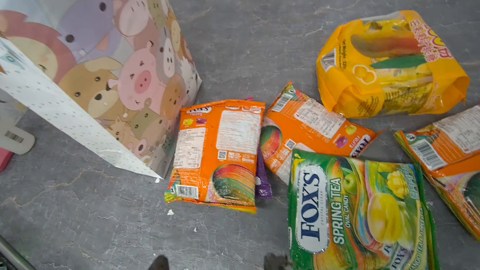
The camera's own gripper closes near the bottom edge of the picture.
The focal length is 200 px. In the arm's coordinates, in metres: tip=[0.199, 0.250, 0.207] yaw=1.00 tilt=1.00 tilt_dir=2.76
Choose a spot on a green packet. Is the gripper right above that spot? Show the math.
Green packet: pixel (359, 221)
Going straight down, the gripper lands at: (255, 269)
Gap right in the picture ≈ 0.123 m
Gap up in the picture ≈ 0.043 m
Picture right, in the arm's axes = (cos(yaw), sin(yaw)) = (cos(1.00), sin(1.00)) = (0.540, 0.841)
Picture up, in the arm's axes = (-sin(yaw), cos(yaw)) = (-0.841, 0.540)
Move = gap right × picture right + gap up × picture up = 0.123 × (0.540, 0.841) + 0.043 × (-0.841, 0.540) = (0.030, 0.127) m
Target = tip + move = (0.199, 0.250) + (0.030, 0.127) = (0.229, 0.377) m
Length of the move = √(0.030² + 0.127²) = 0.130 m
Lined up (within 0.02 m)? 0.130 ≥ 0.02, so no
